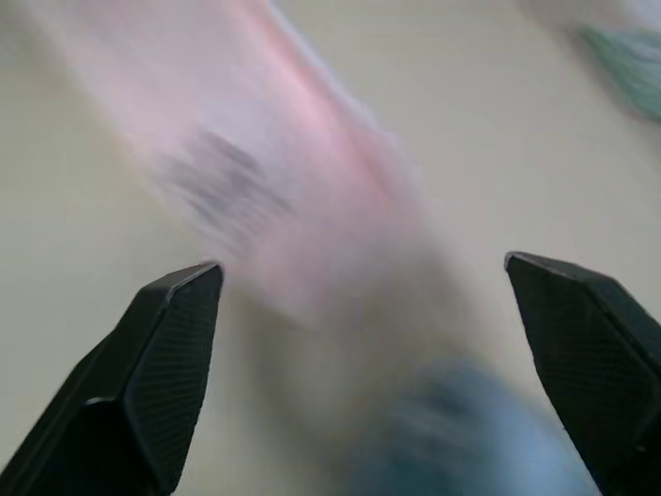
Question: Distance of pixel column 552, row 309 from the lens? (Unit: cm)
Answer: About 8.1 cm.

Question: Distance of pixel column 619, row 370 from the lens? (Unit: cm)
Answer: About 6.3 cm.

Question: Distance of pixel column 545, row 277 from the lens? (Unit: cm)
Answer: About 8.3 cm.

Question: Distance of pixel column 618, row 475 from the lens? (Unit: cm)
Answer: About 6.3 cm.

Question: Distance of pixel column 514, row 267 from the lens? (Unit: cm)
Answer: About 9.8 cm.

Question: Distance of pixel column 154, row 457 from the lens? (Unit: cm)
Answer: About 6.2 cm.

